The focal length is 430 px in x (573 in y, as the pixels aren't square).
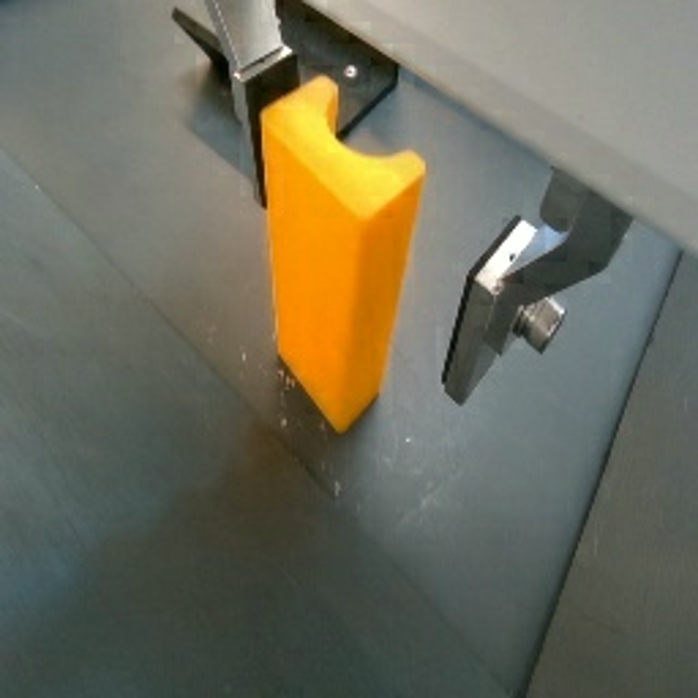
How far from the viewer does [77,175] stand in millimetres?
262

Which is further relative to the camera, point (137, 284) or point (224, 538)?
point (137, 284)

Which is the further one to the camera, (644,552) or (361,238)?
(644,552)

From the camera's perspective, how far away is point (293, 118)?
0.435 feet

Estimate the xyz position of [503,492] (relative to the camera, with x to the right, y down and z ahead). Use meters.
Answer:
(0.073, 0.048, 0.190)

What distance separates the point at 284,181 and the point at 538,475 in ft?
0.491

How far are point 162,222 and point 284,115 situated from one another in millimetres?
144

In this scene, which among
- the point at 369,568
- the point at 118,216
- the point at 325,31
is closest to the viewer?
the point at 369,568

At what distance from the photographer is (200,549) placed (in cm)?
12.0

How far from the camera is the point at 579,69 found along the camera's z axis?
0.201ft

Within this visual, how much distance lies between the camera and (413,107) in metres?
0.312

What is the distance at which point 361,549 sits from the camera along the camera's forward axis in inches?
6.60

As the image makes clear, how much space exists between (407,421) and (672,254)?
7.77 inches

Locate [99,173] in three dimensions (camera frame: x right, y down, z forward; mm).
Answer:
(-151, -83, 264)

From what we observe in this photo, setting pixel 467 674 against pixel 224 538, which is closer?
pixel 224 538

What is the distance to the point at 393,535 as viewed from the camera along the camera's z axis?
0.589 feet

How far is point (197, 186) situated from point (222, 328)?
0.280 feet

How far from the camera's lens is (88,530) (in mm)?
106

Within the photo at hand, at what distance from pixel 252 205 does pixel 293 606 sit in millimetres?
186

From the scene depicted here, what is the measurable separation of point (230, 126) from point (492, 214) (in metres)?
0.180

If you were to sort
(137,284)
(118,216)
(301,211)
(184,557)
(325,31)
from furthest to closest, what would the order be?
(325,31), (118,216), (137,284), (301,211), (184,557)

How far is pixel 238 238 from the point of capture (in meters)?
0.247

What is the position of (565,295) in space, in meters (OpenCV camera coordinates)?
(0.129, -0.023, 0.243)
